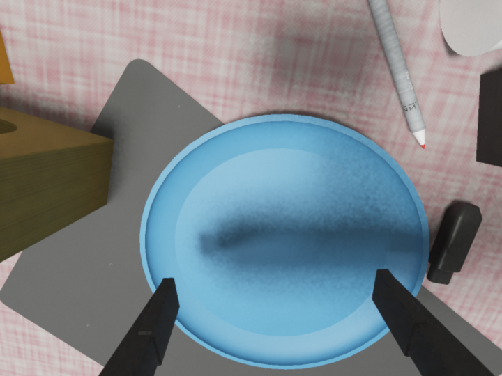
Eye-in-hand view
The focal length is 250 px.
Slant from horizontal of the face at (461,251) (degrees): 1°
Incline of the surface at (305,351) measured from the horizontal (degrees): 29°
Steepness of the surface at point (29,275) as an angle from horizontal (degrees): 0°
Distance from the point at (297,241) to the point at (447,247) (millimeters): 86 mm
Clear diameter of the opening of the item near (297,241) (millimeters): 167 mm
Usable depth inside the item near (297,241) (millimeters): 10 mm
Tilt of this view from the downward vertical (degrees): 17°
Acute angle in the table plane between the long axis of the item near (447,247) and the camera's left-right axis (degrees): 83°
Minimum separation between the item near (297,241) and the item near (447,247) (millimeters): 8 mm
